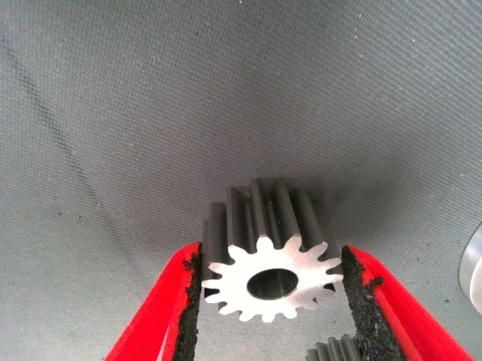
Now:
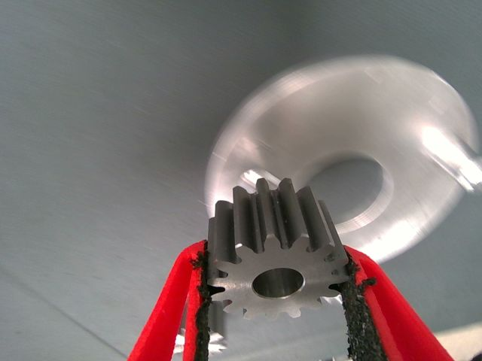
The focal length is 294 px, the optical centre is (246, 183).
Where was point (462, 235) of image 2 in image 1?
out of view
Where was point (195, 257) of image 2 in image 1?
on the gripper
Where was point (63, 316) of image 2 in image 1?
hidden
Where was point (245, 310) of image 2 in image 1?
on the gripper
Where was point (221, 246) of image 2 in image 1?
on the gripper
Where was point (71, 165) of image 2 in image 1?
[357, 145]
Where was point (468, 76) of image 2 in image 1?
out of view
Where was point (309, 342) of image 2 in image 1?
out of view
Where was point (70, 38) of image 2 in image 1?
out of view
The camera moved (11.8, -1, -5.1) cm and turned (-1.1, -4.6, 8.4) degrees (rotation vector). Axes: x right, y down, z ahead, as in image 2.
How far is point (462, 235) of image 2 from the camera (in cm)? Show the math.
Match in image 1: out of view, so can't triangulate
Depth by eye ≈ 19.2 cm
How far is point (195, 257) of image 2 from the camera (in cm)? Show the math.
Match in image 1: it moves with the camera, so can't triangulate
Depth by eye ≈ 8.0 cm
